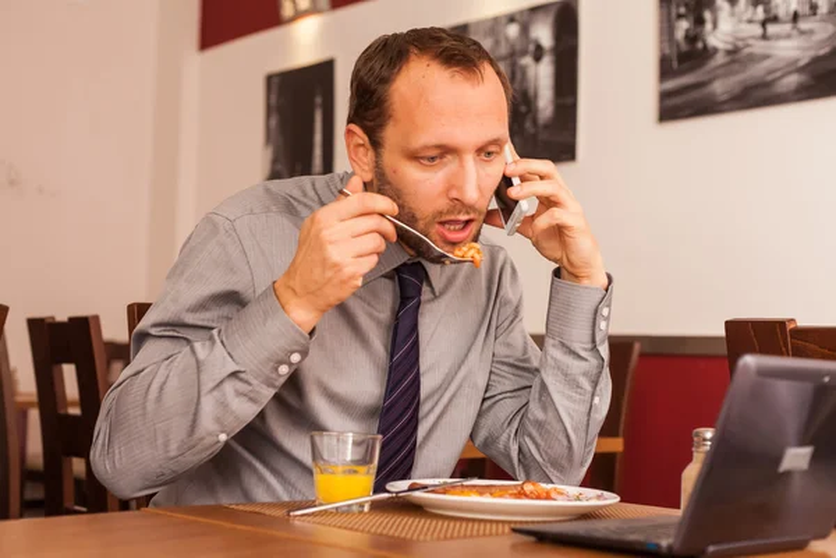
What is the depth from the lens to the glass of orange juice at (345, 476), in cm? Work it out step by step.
Edge pixels: (347, 432), (347, 512)
True span across the line of sight ≈ 9.4 cm
Span in the image = 512 − 432 = 80 px
Focal length ≈ 1050 px
Depth = focal length × true span / span in the image = 1050 × 9.4 / 80 = 123.4 cm
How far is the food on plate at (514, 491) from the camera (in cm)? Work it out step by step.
Edge pixels: (408, 490), (584, 493)
True span across the line of sight ≈ 21.8 cm
Span in the image = √((584 − 408)² + (493 − 490)²) = 176 px
Depth = focal length × true span / span in the image = 1050 × 21.8 / 176 = 130.1 cm
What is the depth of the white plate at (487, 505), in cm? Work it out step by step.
Edge pixels: (387, 489), (616, 502)
True span across the line of sight ≈ 25.9 cm
Span in the image = √((616 − 387)² + (502 − 489)²) = 229 px
Depth = focal length × true span / span in the image = 1050 × 25.9 / 229 = 118.8 cm
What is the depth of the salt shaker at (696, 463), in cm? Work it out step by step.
Edge pixels: (704, 427), (682, 509)
True span across the line of sight ≈ 9.6 cm
Span in the image = √((704 − 682)² + (509 − 427)²) = 85 px
Depth = focal length × true span / span in the image = 1050 × 9.6 / 85 = 118.6 cm
